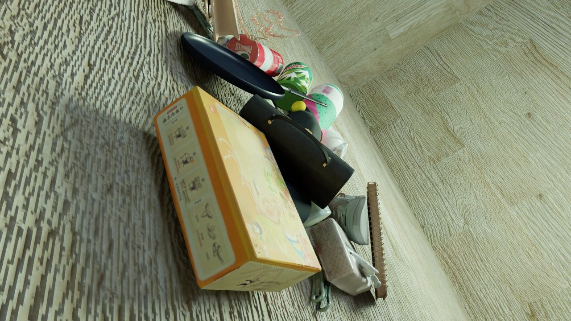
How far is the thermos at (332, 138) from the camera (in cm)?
105.8
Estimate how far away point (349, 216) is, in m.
0.774
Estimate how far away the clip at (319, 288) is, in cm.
59.9
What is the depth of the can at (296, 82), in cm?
104.4
